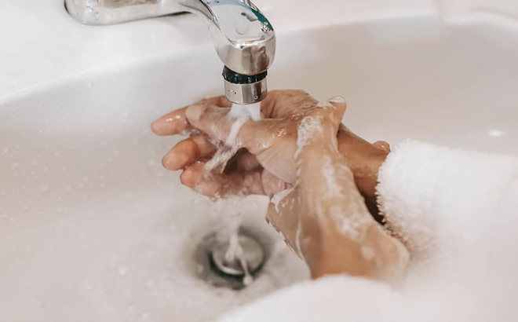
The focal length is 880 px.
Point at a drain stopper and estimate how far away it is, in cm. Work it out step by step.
Pixel: (235, 263)
Opposite edges: (212, 259), (264, 253)
Apparent size = sqrt((264 - 212)^2 + (259 - 253)^2) = 52 px
True size: about 3.6 cm
Depth = focal length * true size / apparent size = 880 * 3.6 / 52 = 60.9 cm
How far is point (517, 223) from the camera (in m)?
0.456
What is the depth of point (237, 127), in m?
0.542
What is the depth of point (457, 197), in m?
0.474
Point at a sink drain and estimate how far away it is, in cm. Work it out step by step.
Pixel: (227, 265)
Opposite edges: (197, 266), (268, 254)
Apparent size = sqrt((268 - 197)^2 + (266 - 254)^2) = 72 px
True size: about 5.0 cm
Depth = focal length * true size / apparent size = 880 * 5.0 / 72 = 61.1 cm
